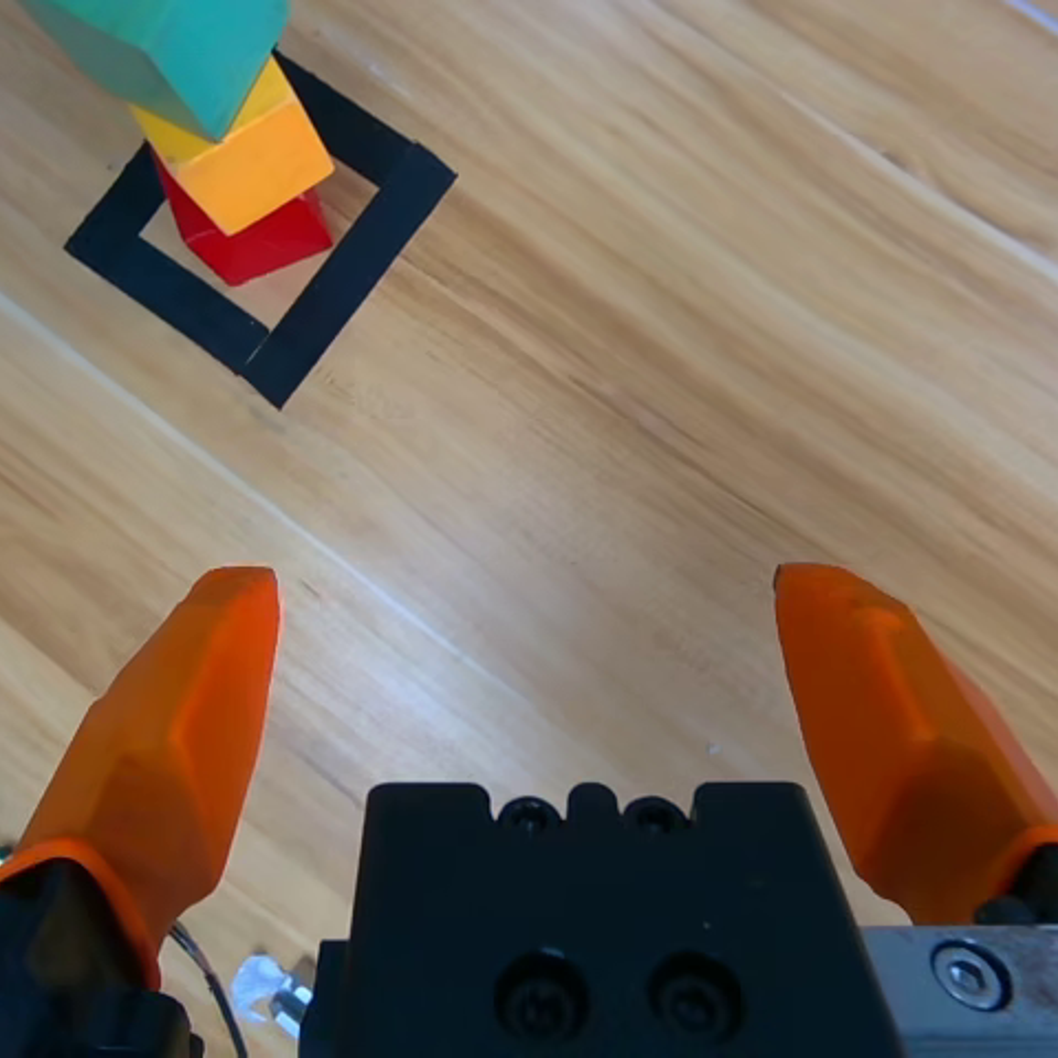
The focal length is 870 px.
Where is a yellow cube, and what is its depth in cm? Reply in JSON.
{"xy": [270, 159], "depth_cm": 23.4}
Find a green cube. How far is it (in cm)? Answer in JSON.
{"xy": [181, 60], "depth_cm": 19.0}
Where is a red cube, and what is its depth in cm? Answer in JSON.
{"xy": [296, 232], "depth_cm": 28.5}
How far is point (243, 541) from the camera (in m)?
0.299
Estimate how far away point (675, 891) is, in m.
0.074
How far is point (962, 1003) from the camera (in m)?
0.071
